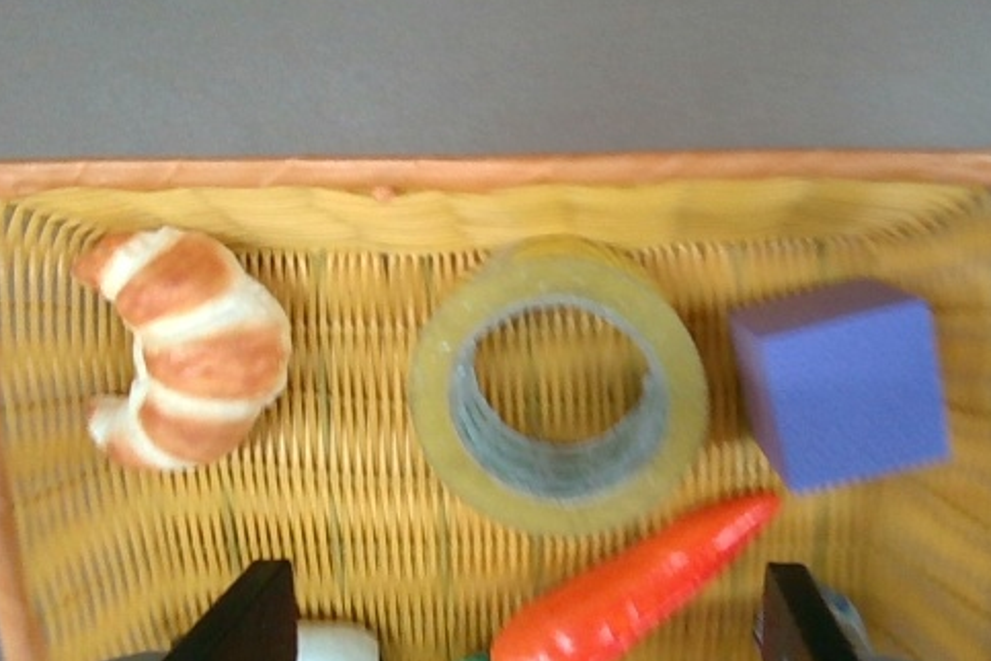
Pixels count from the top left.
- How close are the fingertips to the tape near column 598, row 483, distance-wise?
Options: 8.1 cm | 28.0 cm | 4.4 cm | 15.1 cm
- 15.1 cm
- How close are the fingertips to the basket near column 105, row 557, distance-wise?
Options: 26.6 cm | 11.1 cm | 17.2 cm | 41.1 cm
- 26.6 cm
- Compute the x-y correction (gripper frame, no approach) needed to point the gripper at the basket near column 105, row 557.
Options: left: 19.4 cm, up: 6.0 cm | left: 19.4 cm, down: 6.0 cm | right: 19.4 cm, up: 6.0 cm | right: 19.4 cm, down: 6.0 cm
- left: 19.4 cm, down: 6.0 cm
